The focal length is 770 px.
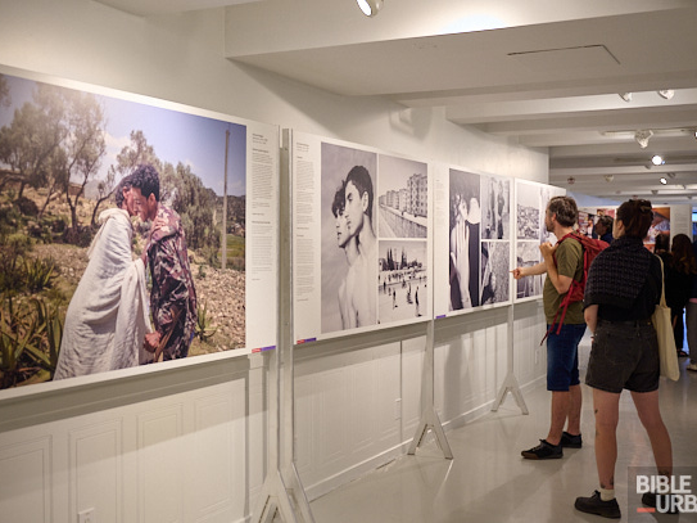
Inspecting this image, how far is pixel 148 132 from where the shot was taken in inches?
143

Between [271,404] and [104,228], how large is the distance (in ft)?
5.56

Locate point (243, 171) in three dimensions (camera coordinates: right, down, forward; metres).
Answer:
(-0.57, -0.49, 4.19)

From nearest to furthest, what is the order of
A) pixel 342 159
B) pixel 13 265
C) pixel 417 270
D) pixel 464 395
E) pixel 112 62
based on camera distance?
pixel 13 265 → pixel 112 62 → pixel 342 159 → pixel 417 270 → pixel 464 395

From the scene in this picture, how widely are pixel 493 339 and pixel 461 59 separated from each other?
4151mm

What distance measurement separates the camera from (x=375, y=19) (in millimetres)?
4072

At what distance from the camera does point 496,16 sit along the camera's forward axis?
379 centimetres

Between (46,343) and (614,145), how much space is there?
8.86 meters

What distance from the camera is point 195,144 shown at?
391 centimetres

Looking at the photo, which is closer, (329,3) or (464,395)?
(329,3)

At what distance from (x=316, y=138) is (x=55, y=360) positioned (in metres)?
2.15

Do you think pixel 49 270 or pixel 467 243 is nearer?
pixel 49 270

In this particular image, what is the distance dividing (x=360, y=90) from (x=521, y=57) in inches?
52.2

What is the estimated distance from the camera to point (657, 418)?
455 centimetres

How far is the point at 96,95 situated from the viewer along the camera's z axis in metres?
3.37

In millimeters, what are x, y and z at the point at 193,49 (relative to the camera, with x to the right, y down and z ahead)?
(-829, -1131, 4144)

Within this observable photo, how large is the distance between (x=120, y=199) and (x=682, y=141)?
26.1 feet

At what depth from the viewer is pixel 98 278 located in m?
3.38

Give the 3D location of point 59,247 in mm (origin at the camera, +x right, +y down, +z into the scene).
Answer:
(-1196, -59, 3225)

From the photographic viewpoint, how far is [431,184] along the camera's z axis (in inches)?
239

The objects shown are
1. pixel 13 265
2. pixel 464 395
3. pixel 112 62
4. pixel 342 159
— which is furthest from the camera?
pixel 464 395

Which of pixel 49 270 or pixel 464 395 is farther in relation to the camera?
pixel 464 395

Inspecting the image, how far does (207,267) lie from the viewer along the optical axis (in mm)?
3988
